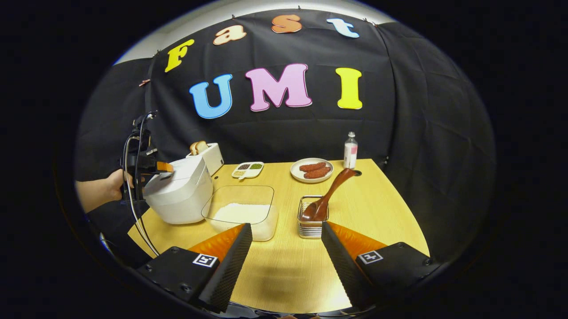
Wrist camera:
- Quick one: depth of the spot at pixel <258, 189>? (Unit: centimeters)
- Roughly 45.7 centimetres.
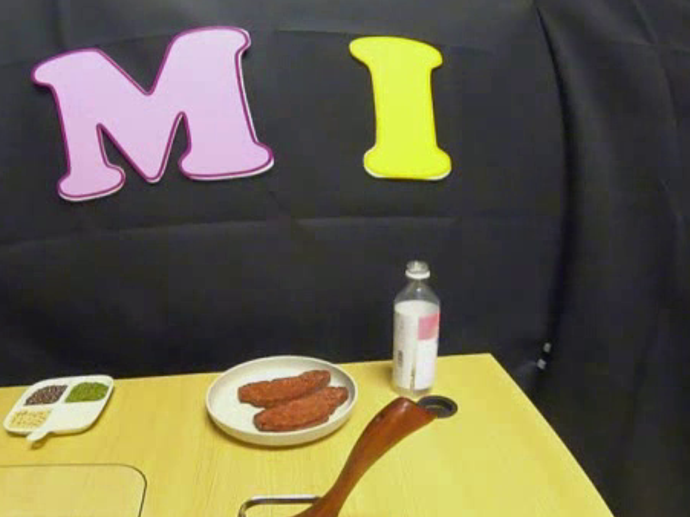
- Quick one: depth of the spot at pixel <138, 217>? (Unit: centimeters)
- Roughly 76.0 centimetres.
